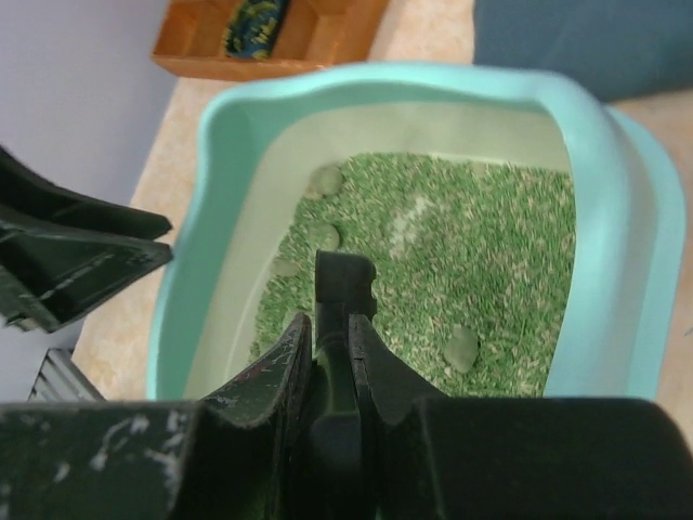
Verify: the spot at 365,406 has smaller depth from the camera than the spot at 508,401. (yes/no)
no

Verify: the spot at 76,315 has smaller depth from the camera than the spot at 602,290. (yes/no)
no

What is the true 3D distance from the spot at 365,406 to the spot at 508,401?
4.5 cm

